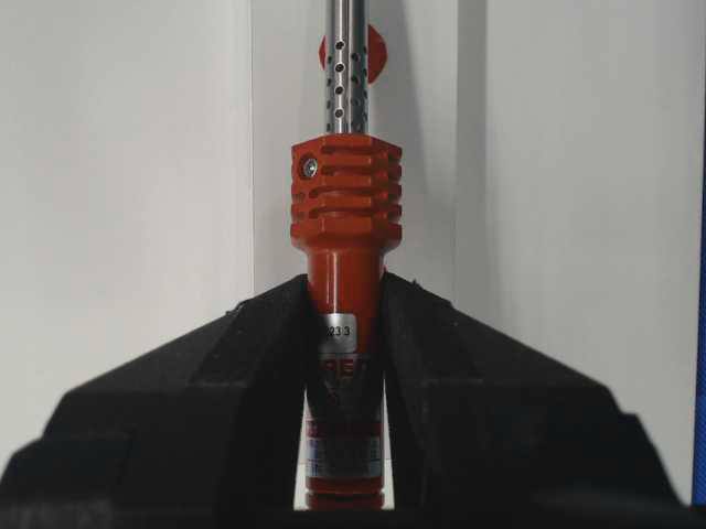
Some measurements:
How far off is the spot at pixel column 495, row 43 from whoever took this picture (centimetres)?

Its depth is about 20.8 centimetres.

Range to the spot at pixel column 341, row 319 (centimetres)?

Approximately 14.5 centimetres.

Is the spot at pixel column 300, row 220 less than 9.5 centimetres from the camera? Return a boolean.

false

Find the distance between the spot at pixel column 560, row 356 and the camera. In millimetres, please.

Estimated at 218 millimetres.

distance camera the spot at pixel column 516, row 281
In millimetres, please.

It's 215 millimetres away.

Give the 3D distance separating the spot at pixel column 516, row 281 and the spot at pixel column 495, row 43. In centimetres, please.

7.0 centimetres

